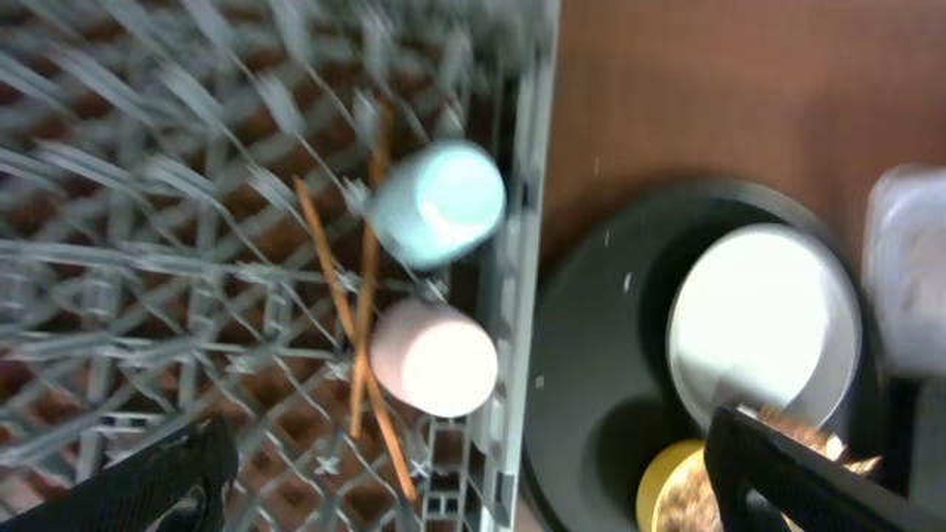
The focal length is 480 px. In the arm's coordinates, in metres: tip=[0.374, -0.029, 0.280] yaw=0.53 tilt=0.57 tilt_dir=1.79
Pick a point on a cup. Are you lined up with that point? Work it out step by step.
Cup: pixel (438, 201)
Where the gripper would land: (410, 352)
Offset right in the picture ~ 0.013 m
Offset up in the picture ~ 0.085 m
Picture right, in the arm's axes = (cos(yaw), sin(yaw)) = (cos(0.53), sin(0.53)) = (0.863, 0.506)
Picture up, in the arm's axes = (-sin(yaw), cos(yaw)) = (-0.506, 0.863)
Move = offset right * picture right + offset up * picture up = 0.013 * (0.863, 0.506) + 0.085 * (-0.506, 0.863) = (-0.032, 0.080) m
Target = tip + move = (0.374, -0.029) + (-0.032, 0.080) = (0.342, 0.051) m
Length of the move = sqrt((-0.032)**2 + 0.080**2) = 0.086 m
Lined up (within 0.02 m)? 0.086 >= 0.02, so no
